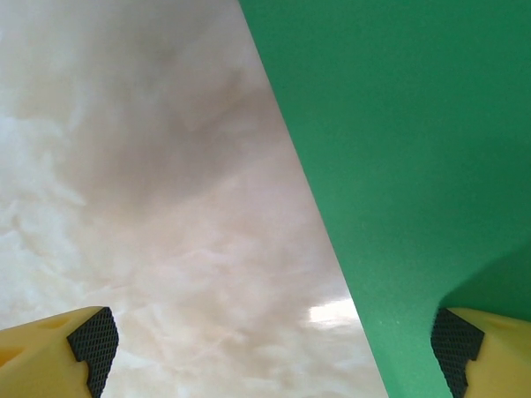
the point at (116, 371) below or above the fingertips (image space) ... below
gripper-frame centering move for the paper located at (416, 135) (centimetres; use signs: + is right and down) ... [+3, -5]
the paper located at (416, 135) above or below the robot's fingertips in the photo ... above
